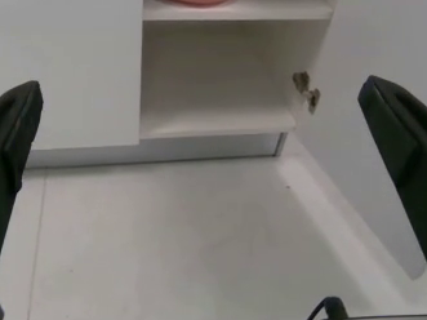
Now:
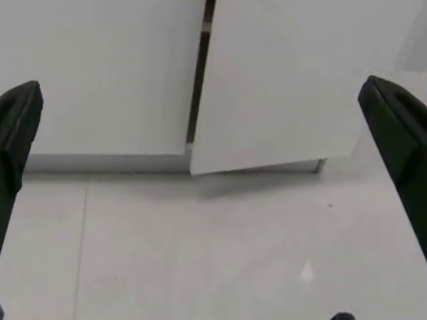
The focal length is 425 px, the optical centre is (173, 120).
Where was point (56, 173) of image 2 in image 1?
hidden
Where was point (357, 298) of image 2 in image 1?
[313, 276]
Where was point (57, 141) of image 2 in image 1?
hidden
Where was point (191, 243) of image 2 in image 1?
[149, 231]
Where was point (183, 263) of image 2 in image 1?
[141, 252]
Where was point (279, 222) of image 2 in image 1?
[237, 206]
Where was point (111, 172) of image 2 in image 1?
[69, 166]
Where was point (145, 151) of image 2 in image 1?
[99, 143]
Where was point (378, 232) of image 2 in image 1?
[335, 211]
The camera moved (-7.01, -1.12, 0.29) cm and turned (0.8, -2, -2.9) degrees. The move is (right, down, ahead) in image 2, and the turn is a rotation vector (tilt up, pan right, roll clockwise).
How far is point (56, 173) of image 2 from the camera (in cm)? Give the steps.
Same point in image 1: hidden, so can't triangulate
Depth ~ 100.0 cm
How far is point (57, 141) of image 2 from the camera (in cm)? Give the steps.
Same point in image 1: hidden, so can't triangulate
Depth ~ 88.2 cm
